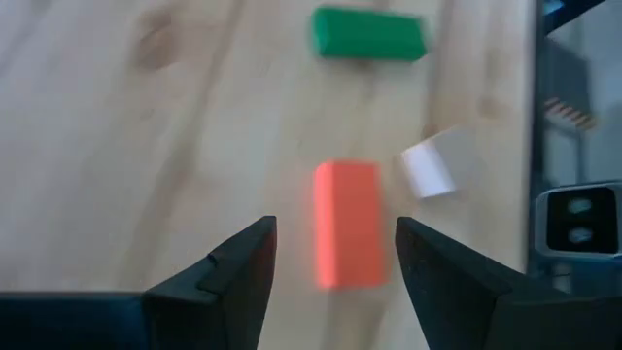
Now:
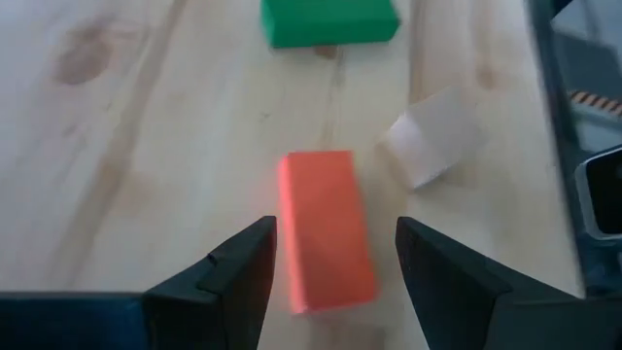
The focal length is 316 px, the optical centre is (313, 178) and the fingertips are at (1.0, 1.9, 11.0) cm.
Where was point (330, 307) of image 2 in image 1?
[352, 285]
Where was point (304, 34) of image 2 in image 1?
[348, 48]
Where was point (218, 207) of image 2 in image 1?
[267, 202]
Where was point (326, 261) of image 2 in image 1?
[353, 250]
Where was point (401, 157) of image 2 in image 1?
[415, 175]
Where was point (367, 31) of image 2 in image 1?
[399, 54]
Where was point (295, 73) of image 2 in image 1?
[334, 83]
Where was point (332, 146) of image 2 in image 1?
[360, 155]
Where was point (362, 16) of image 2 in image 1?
[398, 38]
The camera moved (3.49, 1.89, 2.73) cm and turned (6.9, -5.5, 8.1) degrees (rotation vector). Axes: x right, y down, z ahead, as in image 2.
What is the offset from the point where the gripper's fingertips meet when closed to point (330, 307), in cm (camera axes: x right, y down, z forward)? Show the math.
In image 1: (352, 285)
Lens distortion: small
Without the rotation = (352, 285) rotated by (-6.9, 5.5, -8.1) degrees = (405, 323)
Disparity in x = 405 - 330 = 75 px
Pixels from centre = 405 - 313 = 92 px
Depth = (focal length × move right - pixels from centre × move ahead) / disparity = (316 × 3.49 - 92 × 2.73) / 75 = (1102.84 - 251.16) / 75 = 851.68 / 75 = 11.4 cm
Right of the camera = (x - centre x) × depth / focal length = (330 - 313) × 11.4 / 316 = 0.6 cm
Down from the camera = (y - centre y) × depth / focal length = (307 - 178) × 11.4 / 316 = 4.7 cm
Offset = (right, down, depth) - fingertips = (0.6, 4.7, 11.4) - (1.0, 1.9, 11.0) = (-0.4, 2.8, 0.4) cm
Between the fingers? no
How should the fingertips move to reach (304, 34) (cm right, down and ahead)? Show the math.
In image 1: (348, 48)
Lens distortion: small
Without the rotation = (348, 48) rotated by (-6.9, 5.5, -8.1) degrees = (361, 84)
Disparity in x = 361 - 304 = 57 px
Pixels from centre = 361 - 313 = 48 px
Depth = (focal length × move right - pixels from centre × move ahead) / disparity = (316 × 3.49 - 48 × 2.73) / 57 = (1102.84 - 131.04) / 57 = 971.8 / 57 = 17.0 cm
Right of the camera = (x - centre x) × depth / focal length = (304 - 313) × 17.0 / 316 = -0.5 cm
Down from the camera = (y - centre y) × depth / focal length = (34 - 178) × 17.0 / 316 = -7.7 cm
Offset = (right, down, depth) - fingertips = (-0.5, -7.7, 17.0) - (1.0, 1.9, 11.0) = (-1.5, -9.6, 6.0) cm
Between the fingers? no
